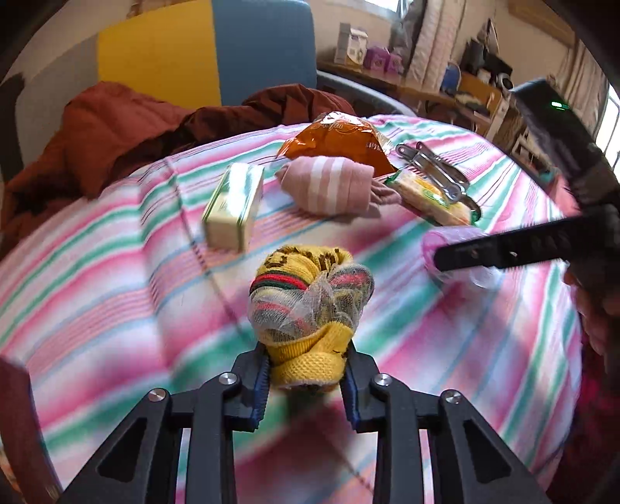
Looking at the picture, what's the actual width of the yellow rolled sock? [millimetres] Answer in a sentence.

To grasp the yellow rolled sock, the gripper must open about 47 mm.

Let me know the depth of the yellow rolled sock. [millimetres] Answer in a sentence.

The photo places the yellow rolled sock at a depth of 92 mm.

